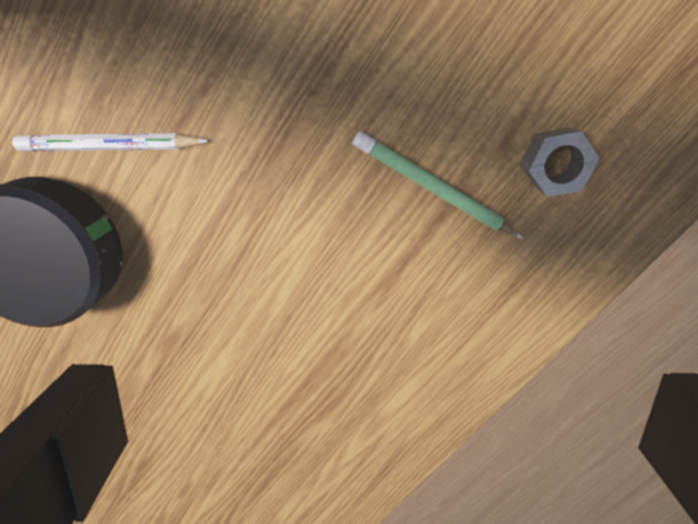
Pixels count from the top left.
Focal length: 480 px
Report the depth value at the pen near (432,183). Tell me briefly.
The depth of the pen near (432,183) is 27.0cm.
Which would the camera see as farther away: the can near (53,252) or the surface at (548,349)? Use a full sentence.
Depth comparison of the can near (53,252) and the surface at (548,349): the farther is the surface at (548,349).
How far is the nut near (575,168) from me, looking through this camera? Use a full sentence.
The distance from the camera to the nut near (575,168) comes out to 26.4cm.
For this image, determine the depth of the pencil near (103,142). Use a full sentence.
The estimated depth of the pencil near (103,142) from the camera is 26.5cm.
